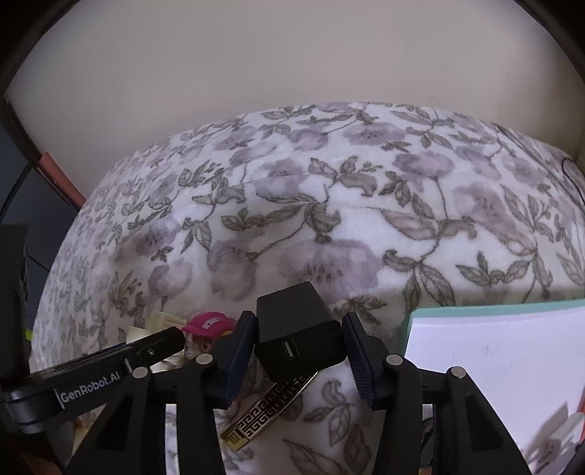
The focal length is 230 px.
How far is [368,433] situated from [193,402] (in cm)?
10.9

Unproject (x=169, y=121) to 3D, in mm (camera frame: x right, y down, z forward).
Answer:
(-300, -318, 396)

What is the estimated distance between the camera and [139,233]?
9.27 inches

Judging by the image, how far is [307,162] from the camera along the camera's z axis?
8.85 inches

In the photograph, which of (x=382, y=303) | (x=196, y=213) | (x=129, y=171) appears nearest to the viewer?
(x=382, y=303)

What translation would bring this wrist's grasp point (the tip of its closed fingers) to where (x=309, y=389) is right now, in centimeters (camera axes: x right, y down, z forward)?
(0.7, 4.7, -0.6)

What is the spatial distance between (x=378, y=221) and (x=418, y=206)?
0.041 meters

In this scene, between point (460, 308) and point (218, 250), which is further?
point (218, 250)

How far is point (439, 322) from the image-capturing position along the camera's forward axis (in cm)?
11.5

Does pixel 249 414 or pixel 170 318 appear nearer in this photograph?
pixel 249 414

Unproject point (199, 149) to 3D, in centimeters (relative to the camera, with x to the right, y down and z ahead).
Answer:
(-16.3, -18.1, 32.1)

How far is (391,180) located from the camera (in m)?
0.185

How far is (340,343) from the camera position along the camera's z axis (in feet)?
0.327

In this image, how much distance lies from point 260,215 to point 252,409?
0.514 ft

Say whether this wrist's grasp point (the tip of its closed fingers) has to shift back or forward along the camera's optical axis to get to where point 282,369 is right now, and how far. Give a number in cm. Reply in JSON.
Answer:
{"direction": "back", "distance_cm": 3.1}

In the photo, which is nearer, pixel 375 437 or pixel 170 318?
pixel 375 437

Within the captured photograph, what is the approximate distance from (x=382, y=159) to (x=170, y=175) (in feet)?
1.020

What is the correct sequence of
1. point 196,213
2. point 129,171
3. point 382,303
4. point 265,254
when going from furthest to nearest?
1. point 129,171
2. point 196,213
3. point 265,254
4. point 382,303

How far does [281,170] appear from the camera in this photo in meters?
0.229

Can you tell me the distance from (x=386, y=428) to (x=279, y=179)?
210 mm

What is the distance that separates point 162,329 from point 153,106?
52.3 centimetres

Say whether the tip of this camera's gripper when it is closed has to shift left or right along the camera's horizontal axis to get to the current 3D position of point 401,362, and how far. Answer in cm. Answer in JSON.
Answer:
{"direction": "right", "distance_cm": 3.8}

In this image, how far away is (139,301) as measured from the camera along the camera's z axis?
19.3 cm

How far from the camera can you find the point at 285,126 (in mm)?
280

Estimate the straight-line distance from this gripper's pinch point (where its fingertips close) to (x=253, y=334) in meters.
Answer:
0.035

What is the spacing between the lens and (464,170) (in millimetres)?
171

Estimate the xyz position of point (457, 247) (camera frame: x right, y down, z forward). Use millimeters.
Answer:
(122, -7, 139)
